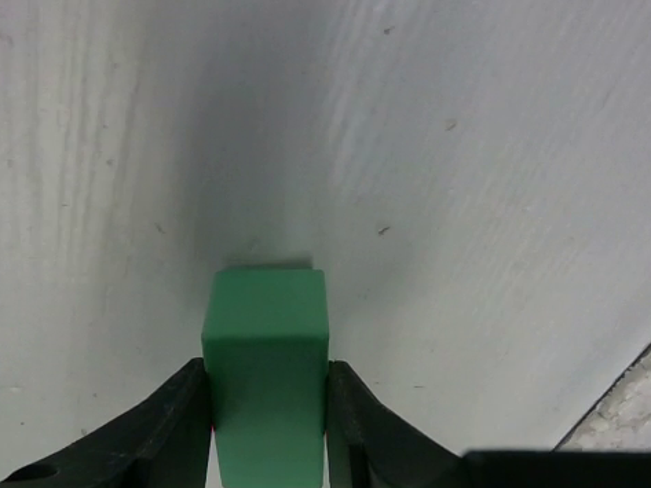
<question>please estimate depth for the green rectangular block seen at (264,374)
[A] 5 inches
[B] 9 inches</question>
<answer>[A]</answer>
